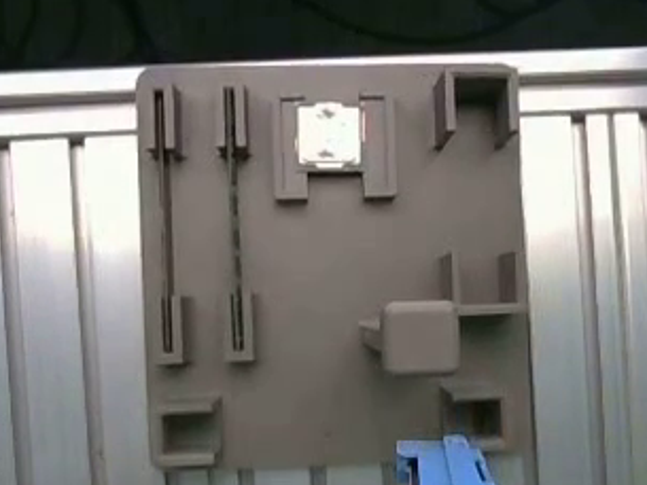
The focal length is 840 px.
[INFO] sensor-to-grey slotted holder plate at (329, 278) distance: 45.8 cm
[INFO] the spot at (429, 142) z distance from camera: 46.5 cm
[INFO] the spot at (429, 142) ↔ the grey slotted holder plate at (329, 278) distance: 9.2 cm
